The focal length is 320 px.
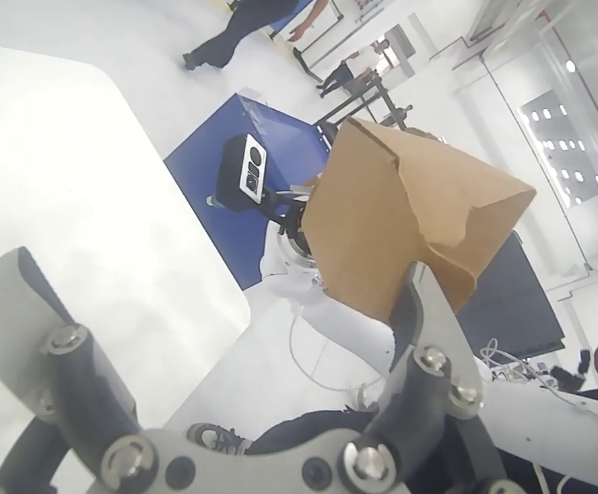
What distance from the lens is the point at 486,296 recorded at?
4.163 meters

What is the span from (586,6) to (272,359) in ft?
24.587

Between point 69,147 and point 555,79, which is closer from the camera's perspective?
point 69,147

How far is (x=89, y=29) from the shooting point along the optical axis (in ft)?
5.424

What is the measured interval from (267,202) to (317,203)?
128 millimetres

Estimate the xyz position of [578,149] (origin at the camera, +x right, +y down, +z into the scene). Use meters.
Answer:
(5.012, -1.750, 6.175)

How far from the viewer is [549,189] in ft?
20.908

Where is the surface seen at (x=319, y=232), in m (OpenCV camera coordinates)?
(0.013, -0.010, 0.212)

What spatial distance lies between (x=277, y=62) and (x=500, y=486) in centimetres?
549.3

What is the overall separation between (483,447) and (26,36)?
6.746ft

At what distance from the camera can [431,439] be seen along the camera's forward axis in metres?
0.068

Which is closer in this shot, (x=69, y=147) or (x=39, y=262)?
(x=39, y=262)

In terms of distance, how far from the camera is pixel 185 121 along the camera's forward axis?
2.034 m

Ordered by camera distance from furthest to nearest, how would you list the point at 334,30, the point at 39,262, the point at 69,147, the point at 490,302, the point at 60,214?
the point at 334,30, the point at 490,302, the point at 69,147, the point at 60,214, the point at 39,262

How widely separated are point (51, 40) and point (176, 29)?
1438mm

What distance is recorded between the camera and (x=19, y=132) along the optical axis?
1.263 ft

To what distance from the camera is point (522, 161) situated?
6.467 meters

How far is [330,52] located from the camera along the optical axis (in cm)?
553.5

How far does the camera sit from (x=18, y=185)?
35.5 centimetres

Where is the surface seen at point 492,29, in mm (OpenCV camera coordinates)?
(3841, -4290, 6641)

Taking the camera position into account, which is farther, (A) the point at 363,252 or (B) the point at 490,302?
(B) the point at 490,302

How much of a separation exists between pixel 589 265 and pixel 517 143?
2566 millimetres

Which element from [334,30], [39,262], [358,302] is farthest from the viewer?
[334,30]
